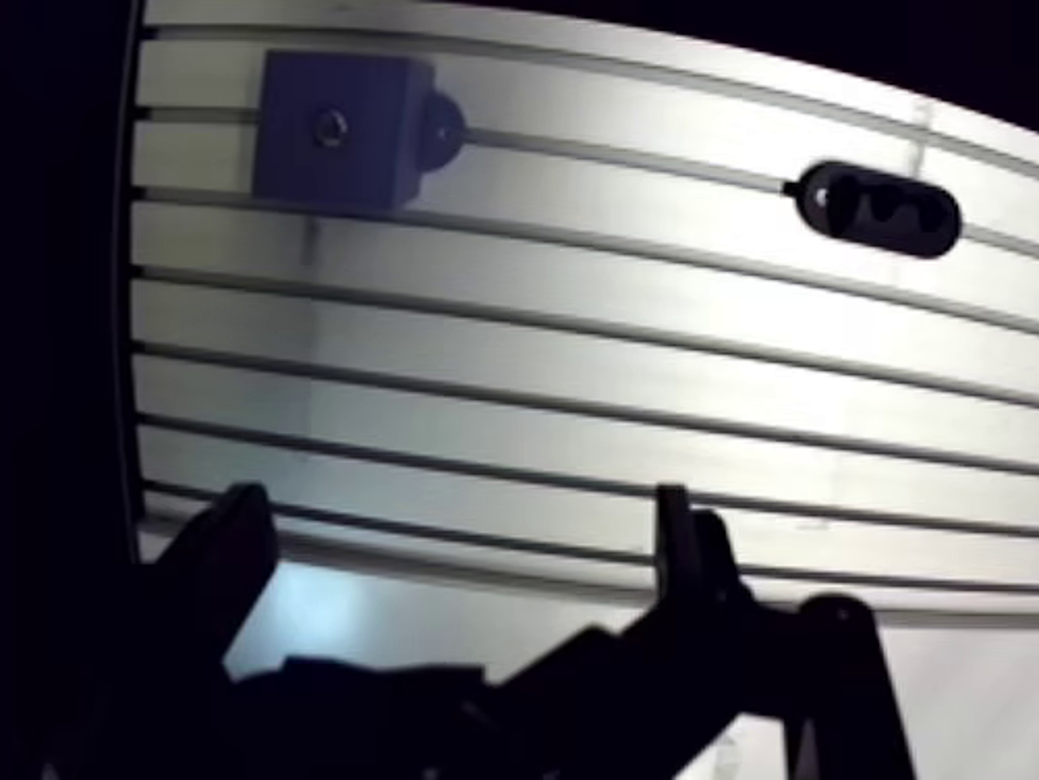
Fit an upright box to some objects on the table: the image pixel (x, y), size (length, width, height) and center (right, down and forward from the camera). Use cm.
1. black oval plastic part: [838, 200]; [9.5, 4.2, 4.1]; [19.6, -10.3, 40.4] cm

